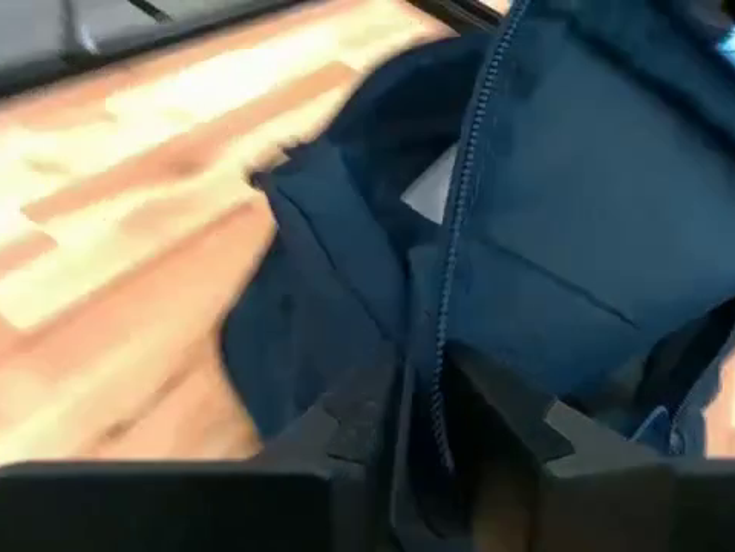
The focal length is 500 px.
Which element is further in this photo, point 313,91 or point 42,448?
point 313,91

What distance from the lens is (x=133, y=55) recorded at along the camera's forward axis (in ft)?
1.505

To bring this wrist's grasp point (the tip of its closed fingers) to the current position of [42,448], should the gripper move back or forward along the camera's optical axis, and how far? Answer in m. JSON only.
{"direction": "forward", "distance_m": 0.146}

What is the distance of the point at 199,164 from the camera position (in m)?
0.399

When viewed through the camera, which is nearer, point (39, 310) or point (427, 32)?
point (39, 310)

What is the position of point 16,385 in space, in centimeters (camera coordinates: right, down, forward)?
(-19.1, 6.0, 27.1)

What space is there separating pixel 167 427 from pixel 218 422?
0.027m

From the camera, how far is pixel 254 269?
1.121 feet

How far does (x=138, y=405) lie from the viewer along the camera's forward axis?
0.277 meters

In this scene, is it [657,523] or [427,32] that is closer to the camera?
[657,523]

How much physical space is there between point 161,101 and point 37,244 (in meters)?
0.174

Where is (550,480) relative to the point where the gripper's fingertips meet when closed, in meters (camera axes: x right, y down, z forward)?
(0.008, 0.003, -0.054)

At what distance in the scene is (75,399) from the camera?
272 mm

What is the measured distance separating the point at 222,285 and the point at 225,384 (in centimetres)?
7.2

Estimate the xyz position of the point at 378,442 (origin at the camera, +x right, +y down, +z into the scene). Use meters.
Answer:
(0.002, 0.022, 0.065)

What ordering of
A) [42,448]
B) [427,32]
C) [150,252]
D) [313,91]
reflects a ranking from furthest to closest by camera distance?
[427,32] → [313,91] → [150,252] → [42,448]

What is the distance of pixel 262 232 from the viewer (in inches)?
14.69

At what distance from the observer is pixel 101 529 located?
0.035m

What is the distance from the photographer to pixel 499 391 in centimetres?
7.7

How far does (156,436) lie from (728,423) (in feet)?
1.326

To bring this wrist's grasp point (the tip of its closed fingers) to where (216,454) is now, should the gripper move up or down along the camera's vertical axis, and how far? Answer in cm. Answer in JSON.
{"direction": "down", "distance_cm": 7.7}

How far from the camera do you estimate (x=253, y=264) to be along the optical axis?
0.349m

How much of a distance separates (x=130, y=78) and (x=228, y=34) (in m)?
0.131

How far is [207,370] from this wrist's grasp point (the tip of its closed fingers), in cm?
22.1

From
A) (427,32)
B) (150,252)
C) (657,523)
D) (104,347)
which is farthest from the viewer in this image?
(427,32)

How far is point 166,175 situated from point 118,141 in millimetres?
51

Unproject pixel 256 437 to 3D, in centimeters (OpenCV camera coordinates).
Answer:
(-6.3, 9.1, 28.1)
